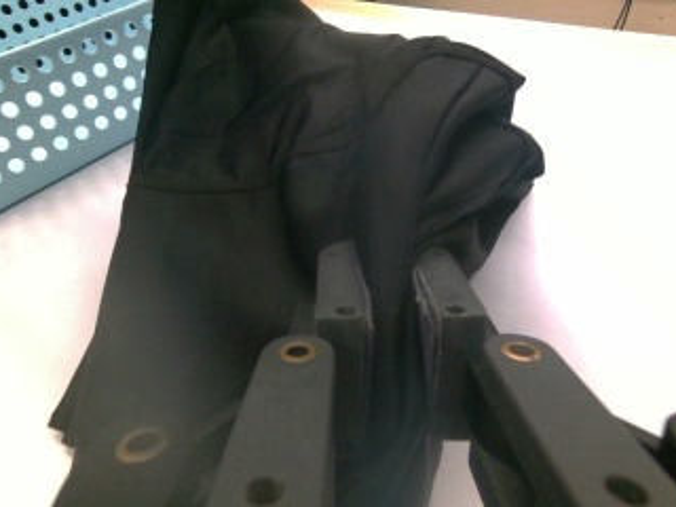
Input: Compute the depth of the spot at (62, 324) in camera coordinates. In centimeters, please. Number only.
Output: 22.0
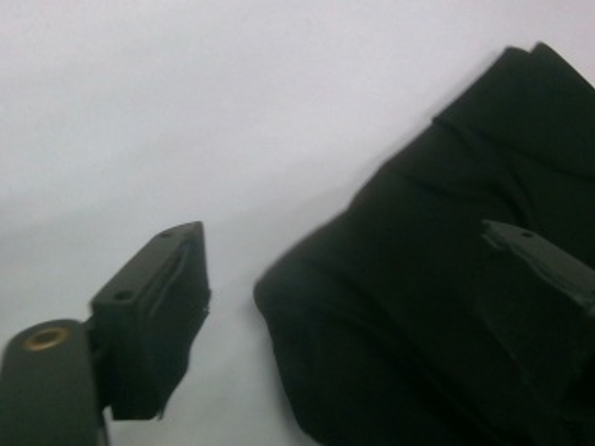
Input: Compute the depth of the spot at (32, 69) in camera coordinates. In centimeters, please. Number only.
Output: 15.6
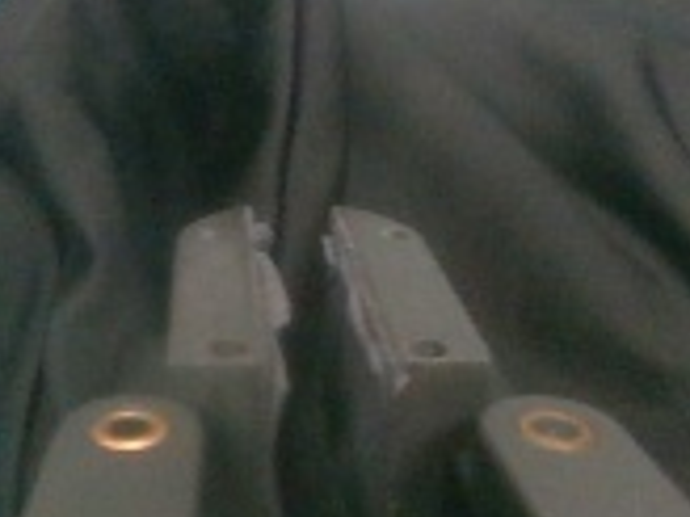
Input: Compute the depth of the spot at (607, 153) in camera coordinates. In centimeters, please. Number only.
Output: 16.2
